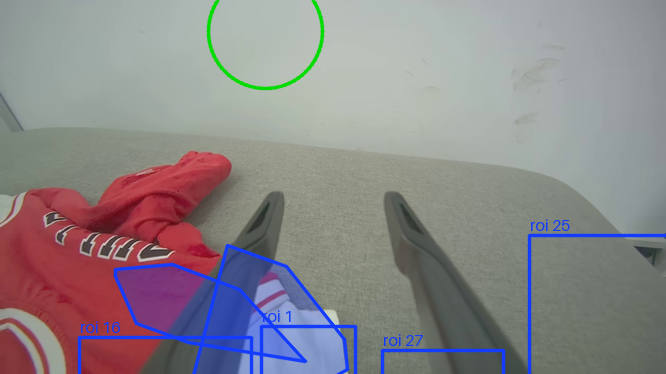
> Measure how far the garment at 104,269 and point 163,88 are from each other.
Approximately 59.9 centimetres.
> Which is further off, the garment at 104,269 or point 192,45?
Point 192,45 lies farther out.
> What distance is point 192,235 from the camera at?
That's 21.2 centimetres.
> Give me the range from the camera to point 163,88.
Close to 62.8 centimetres.
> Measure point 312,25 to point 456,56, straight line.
About 29.2 centimetres apart.
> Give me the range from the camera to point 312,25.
50.3 centimetres, roughly.
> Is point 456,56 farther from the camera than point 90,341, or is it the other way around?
Point 456,56 is more distant.
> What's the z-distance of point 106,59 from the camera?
Estimated at 61.1 centimetres.
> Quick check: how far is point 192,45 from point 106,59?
It's about 25.9 centimetres.
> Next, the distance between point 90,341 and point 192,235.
It comes to 9.1 centimetres.
